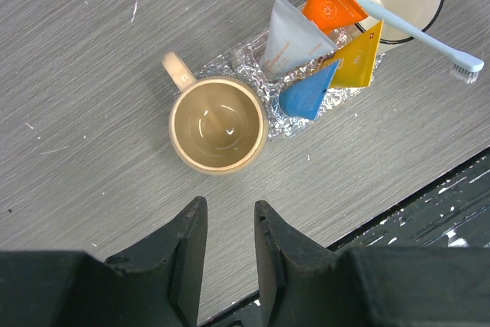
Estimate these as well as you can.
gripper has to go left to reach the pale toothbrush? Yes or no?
no
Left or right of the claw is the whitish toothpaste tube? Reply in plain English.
Right, I think.
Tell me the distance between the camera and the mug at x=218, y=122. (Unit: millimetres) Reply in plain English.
Maybe 353 millimetres.
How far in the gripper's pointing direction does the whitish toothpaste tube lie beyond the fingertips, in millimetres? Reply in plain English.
Looks like 119 millimetres.
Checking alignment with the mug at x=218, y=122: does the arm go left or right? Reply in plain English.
left
